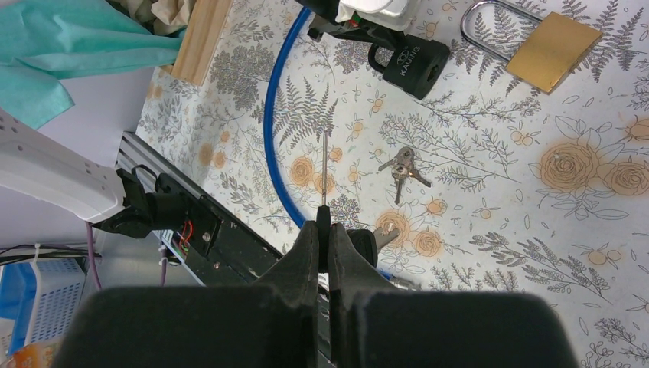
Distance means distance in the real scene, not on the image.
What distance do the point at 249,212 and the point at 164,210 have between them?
150 millimetres

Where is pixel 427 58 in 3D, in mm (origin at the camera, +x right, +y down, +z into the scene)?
(99, -128, 328)

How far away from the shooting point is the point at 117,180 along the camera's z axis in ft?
1.489

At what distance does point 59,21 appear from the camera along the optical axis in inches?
18.37

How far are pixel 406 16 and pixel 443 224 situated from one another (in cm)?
20.1

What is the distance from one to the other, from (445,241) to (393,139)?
123 mm

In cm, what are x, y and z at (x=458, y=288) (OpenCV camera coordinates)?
(12.9, 9.9, 32.3)

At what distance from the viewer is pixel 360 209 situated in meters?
0.390

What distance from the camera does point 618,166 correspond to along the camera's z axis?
0.261 metres

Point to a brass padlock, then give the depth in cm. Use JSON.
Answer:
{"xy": [552, 52], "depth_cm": 27.7}

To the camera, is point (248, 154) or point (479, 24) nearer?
point (479, 24)

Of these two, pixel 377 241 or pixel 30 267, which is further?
pixel 30 267

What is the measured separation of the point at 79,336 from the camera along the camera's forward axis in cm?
3.1

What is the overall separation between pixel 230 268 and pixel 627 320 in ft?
1.500

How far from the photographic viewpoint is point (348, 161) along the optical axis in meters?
0.404

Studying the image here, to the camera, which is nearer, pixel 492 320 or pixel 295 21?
pixel 492 320

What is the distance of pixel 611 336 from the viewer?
257 mm

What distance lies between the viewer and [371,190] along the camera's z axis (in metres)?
0.383

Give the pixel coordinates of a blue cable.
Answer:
(266, 130)

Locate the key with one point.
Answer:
(360,245)
